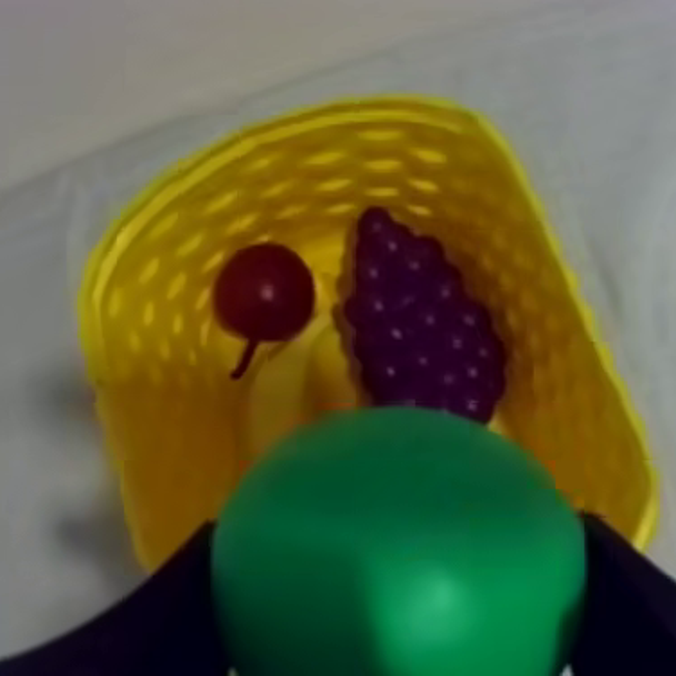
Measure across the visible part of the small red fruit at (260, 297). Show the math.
Physical size ≈ 5.3 cm
Edges: (221, 326), (304, 266)
Size in the image = sqrt((304 - 221)^2 + (326 - 266)^2) = 102 px
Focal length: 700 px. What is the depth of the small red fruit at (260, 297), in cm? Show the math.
Distance from the camera = focal length * physical size / size in the image = 700 * 5.3 / 102 = 36.4 cm
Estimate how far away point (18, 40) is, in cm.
31.7
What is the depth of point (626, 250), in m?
0.37
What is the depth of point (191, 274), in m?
0.34
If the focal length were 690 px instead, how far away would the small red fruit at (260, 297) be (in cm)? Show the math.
Distance from the camera = focal length * physical size / size in the image = 690 * 5.3 / 102 = 35.9 cm
